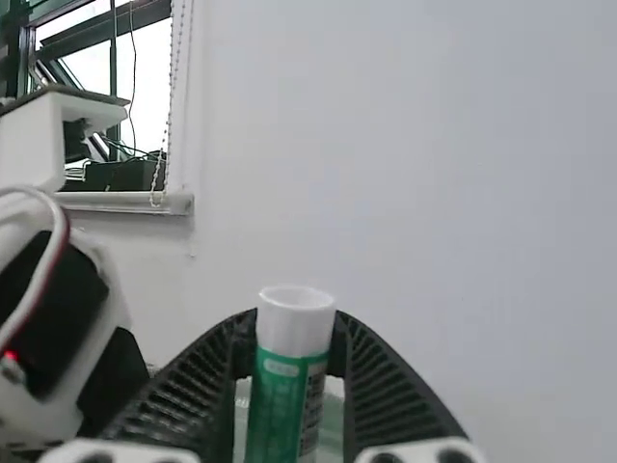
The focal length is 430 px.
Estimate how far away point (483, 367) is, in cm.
38.4
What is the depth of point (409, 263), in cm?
42.9
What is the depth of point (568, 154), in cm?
35.1
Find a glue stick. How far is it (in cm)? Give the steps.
Location: (287, 381)
Opposite edges: (253, 373), (324, 379)
Size in the image = sqrt((324 - 253)**2 + (379 - 373)**2) = 71 px
Physical size ~ 1.9 cm
Distance = focal length * physical size / size in the image = 430 * 1.9 / 71 = 11.5 cm
